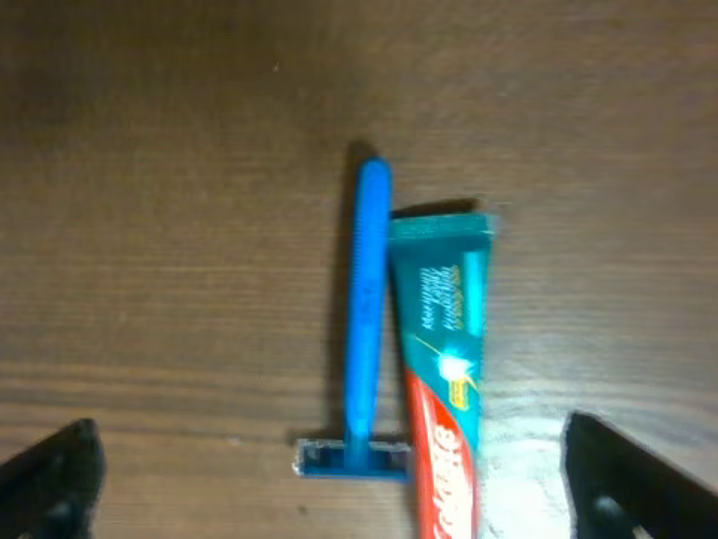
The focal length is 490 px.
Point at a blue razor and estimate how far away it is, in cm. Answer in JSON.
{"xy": [352, 458], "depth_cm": 17.5}
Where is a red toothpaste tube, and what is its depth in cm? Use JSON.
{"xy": [442, 244], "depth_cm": 15.9}
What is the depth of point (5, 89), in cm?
16.2
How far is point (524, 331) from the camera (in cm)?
17.4
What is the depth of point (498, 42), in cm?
15.5
